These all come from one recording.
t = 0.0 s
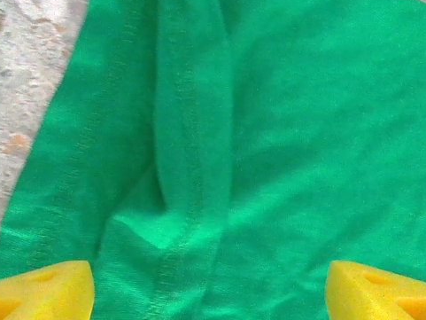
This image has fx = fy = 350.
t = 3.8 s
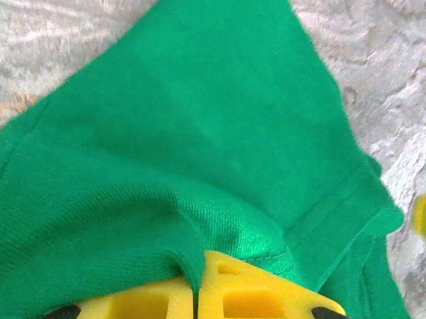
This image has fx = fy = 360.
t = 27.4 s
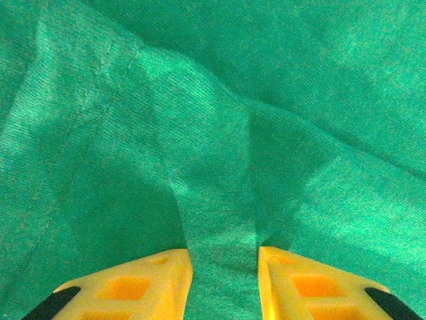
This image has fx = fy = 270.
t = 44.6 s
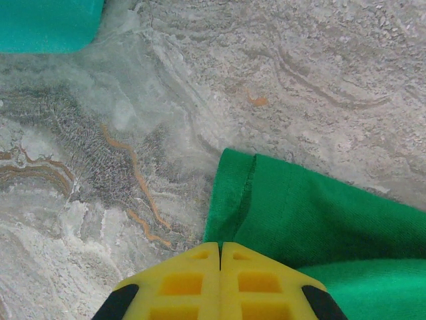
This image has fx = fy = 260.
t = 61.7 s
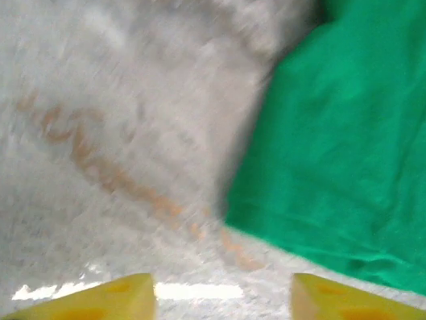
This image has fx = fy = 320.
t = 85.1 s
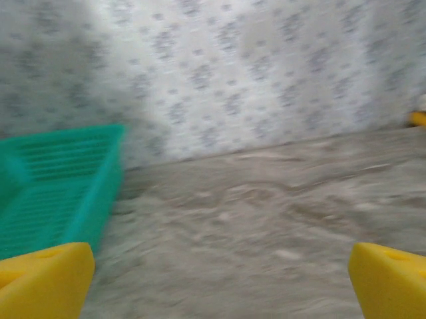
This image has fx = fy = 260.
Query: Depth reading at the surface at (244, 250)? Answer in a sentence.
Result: By my estimate, the surface at (244, 250) is 0.354 metres from the camera.
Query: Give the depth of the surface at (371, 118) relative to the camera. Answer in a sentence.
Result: The surface at (371, 118) appears at a camera distance of 0.591 metres.
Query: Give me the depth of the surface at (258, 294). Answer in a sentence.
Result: Along the camera's viewing axis, the surface at (258, 294) is 0.301 metres out.
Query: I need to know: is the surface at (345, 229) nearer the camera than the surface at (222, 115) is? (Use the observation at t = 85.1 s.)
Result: yes
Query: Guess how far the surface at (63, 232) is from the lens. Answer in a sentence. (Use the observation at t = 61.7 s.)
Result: The depth at the surface at (63, 232) is 0.115 metres.
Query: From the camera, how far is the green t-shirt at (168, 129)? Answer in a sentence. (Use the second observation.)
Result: The green t-shirt at (168, 129) sits 0.116 metres from the camera.
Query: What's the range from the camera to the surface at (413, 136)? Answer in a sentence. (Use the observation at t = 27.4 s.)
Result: The image puts the surface at (413, 136) at a depth of 0.090 metres.
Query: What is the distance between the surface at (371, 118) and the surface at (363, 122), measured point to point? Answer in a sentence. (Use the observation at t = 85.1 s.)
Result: From the surface at (371, 118) to the surface at (363, 122) it is 0.021 metres.
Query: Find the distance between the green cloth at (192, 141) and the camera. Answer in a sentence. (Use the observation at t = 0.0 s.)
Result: The green cloth at (192, 141) sits 0.131 metres from the camera.
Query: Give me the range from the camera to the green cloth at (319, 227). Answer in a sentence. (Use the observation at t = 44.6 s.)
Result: By my estimate, the green cloth at (319, 227) is 0.116 metres from the camera.
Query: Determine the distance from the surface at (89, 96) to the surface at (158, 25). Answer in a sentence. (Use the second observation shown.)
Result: The surface at (89, 96) and the surface at (158, 25) sit about 0.037 metres from each other.
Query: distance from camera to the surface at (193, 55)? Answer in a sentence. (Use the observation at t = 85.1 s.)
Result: The surface at (193, 55) has a depth from the camera of 0.471 metres.
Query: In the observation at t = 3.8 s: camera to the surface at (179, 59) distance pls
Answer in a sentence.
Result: The surface at (179, 59) appears at a camera distance of 0.122 metres.
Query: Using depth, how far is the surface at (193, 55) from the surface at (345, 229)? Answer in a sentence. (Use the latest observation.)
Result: The real-world distance between the surface at (193, 55) and the surface at (345, 229) is approximately 0.378 metres.
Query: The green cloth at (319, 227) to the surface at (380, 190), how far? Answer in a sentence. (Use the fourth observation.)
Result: A string stretched from the green cloth at (319, 227) to the surface at (380, 190) would measure 0.031 metres.
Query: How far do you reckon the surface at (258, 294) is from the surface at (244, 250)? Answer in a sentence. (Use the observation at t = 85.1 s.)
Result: The distance separating the surface at (258, 294) and the surface at (244, 250) is roughly 0.063 metres.
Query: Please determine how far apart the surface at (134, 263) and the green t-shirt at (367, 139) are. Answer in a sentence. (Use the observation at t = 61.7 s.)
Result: A string stretched from the surface at (134, 263) to the green t-shirt at (367, 139) would measure 0.129 metres.
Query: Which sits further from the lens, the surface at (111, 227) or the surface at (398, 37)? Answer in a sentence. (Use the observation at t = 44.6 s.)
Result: Looking at the surface at (398, 37) and the surface at (111, 227), the one further back is the surface at (111, 227).
